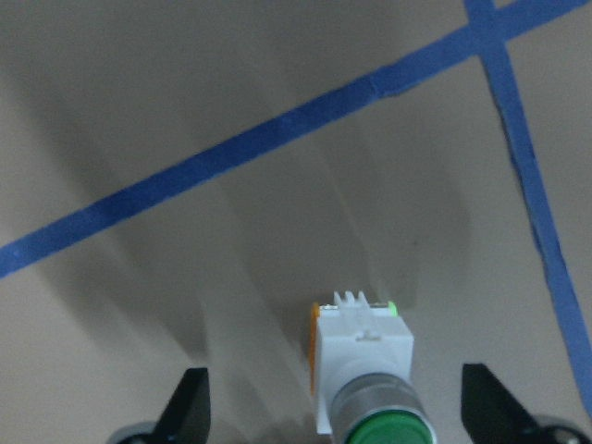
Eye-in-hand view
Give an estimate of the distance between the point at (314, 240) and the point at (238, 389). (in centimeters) 7.0
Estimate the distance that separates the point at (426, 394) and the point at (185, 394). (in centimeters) 10.7
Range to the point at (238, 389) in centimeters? 17.3
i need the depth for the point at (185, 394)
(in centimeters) 12.6
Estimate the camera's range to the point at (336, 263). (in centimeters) 16.2
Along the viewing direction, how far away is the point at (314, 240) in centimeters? 15.9
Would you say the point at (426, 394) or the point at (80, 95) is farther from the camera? point at (426, 394)
